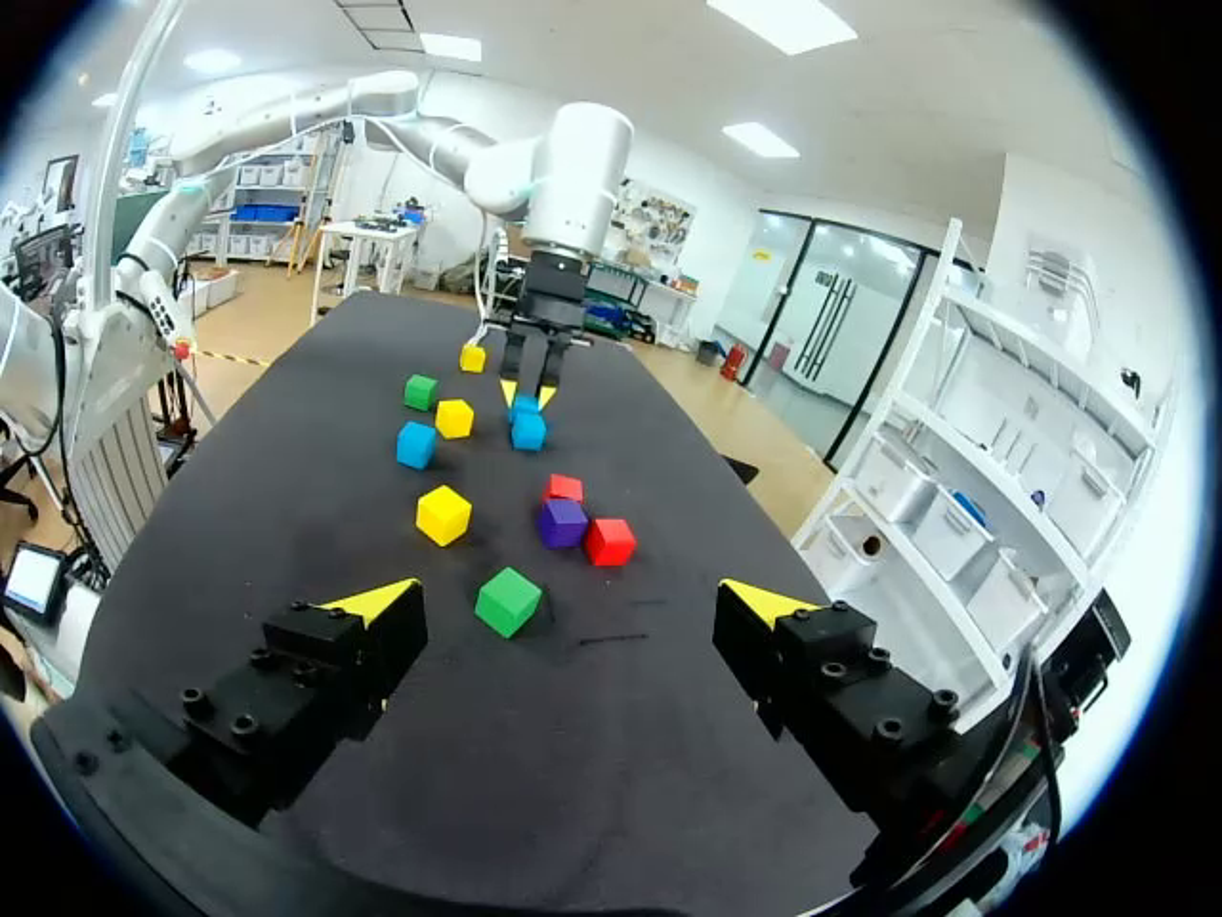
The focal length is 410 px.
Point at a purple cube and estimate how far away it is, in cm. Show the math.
Pixel: (562, 516)
Edges: (562, 499), (562, 547)
Span in pixels = 547 - 499 = 48 px
Physical span ≈ 4.1 cm
Depth = focal length · physical span / span in pixels = 410 · 4.1 / 48 = 35.0 cm
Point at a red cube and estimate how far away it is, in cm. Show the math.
Pixel: (608, 535)
Edges: (585, 543), (634, 543)
Span in pixels = 634 - 585 = 49 px
Physical span ≈ 4.2 cm
Depth = focal length · physical span / span in pixels = 410 · 4.2 / 49 = 35.1 cm
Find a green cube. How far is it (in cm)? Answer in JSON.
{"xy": [506, 602], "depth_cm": 23.7}
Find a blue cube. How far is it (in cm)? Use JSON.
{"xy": [417, 440], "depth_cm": 34.9}
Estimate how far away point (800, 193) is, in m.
3.672
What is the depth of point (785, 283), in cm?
401.7
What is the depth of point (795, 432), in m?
3.772
